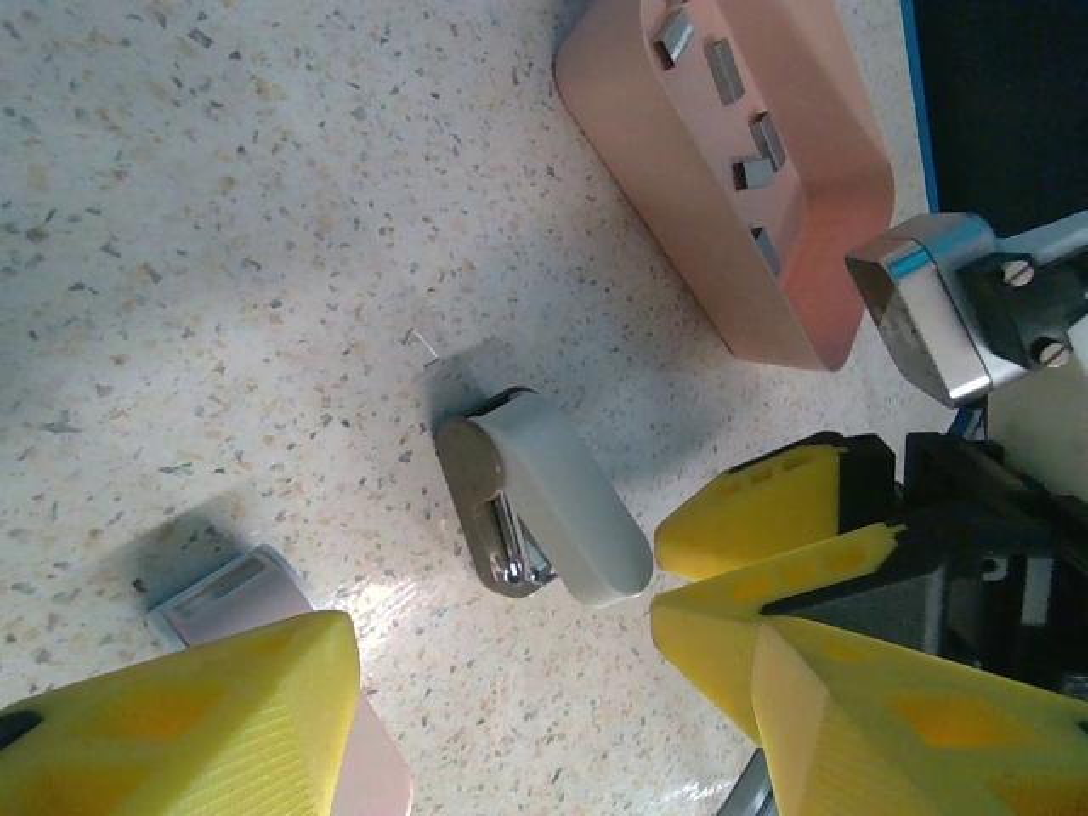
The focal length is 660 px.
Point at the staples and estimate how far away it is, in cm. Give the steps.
Pixel: (725, 72)
Endpoints: (714, 42), (735, 101)
Span in the image = sqrt((735 - 714)^2 + (101 - 42)^2) = 63 px
Actual span: about 2.6 cm
Distance = focal length * actual span / span in the image = 660 * 2.6 / 63 = 27.2 cm
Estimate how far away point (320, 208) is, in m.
0.17
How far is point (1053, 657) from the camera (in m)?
0.14
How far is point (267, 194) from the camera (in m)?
0.16
